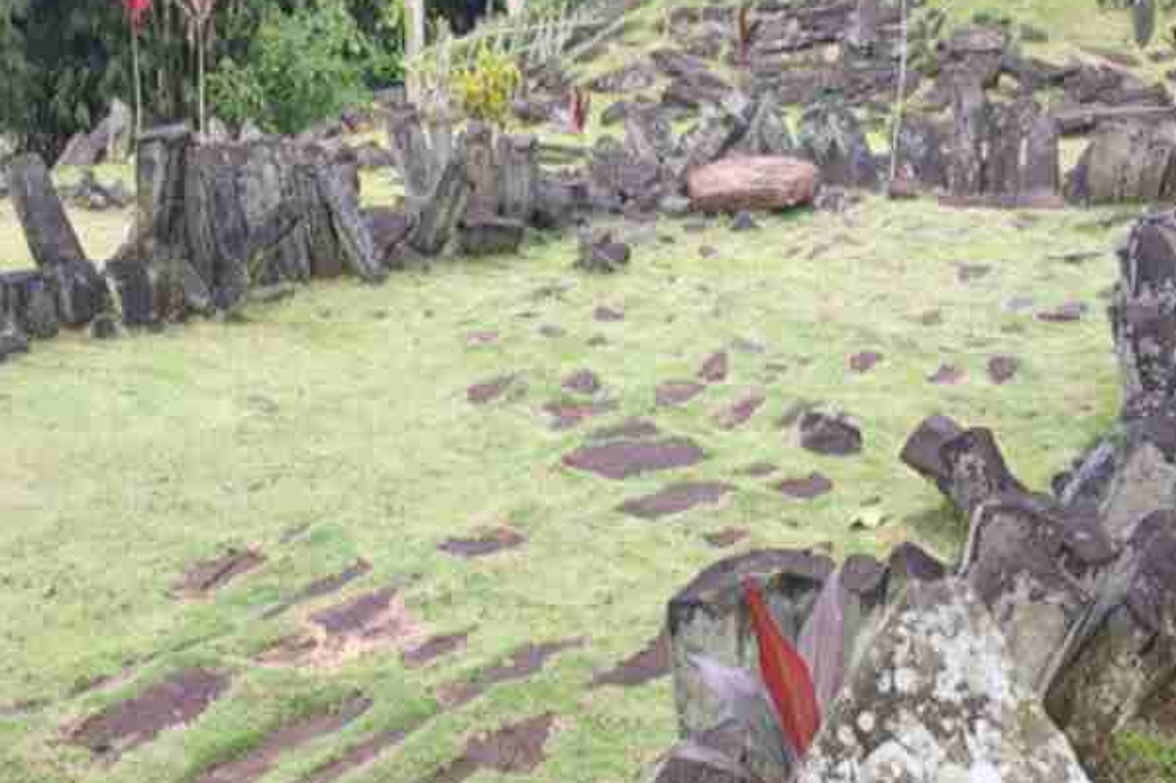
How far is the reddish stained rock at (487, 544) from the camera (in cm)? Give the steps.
Endpoints: (442, 552), (523, 534)
True size ≈ 27.7 cm
Apparent size = √((523 - 442)² + (552 - 534)²) = 83 px
Focal length ≈ 1710 px
Distance = focal length × true size / apparent size = 1710 × 27.7 / 83 = 570.7 cm
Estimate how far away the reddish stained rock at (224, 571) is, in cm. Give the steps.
Endpoints: (175, 591), (259, 549)
True size ≈ 30.6 cm
Apparent size = √((259 - 175)² + (591 - 549)²) = 94 px
Distance = focal length × true size / apparent size = 1710 × 30.6 / 94 = 556.7 cm
